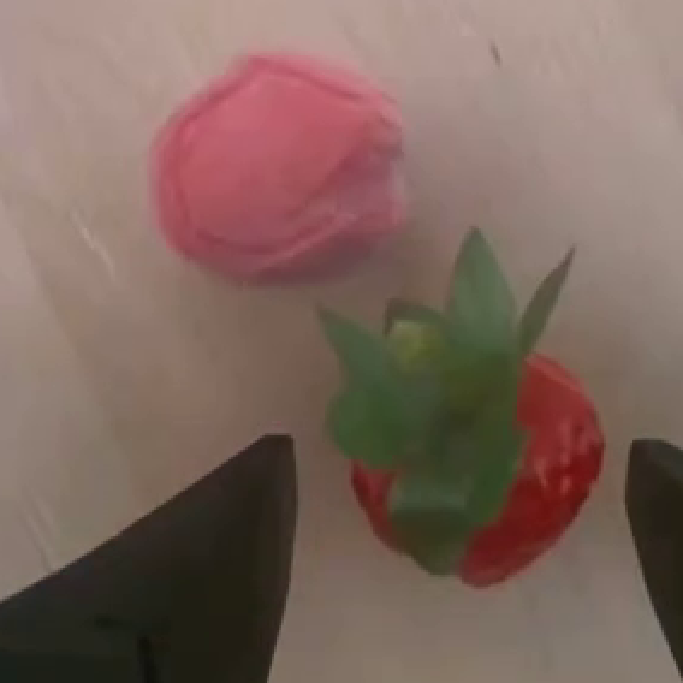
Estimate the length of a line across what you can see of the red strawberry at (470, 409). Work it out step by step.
Actual span: about 3.5 cm
Edge pixels: (333, 433), (579, 391)
Span in the image = sqrt((579 - 333)^2 + (433 - 391)^2) = 250 px
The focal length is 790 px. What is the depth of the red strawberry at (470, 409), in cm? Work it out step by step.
Depth = focal length * actual span / span in the image = 790 * 3.5 / 250 = 11.1 cm
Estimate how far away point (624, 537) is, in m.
0.118
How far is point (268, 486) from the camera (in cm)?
8.8
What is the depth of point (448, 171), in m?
0.112
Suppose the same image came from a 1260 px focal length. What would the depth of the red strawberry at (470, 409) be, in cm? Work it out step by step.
Depth = focal length * actual span / span in the image = 1260 * 3.5 / 250 = 17.6 cm
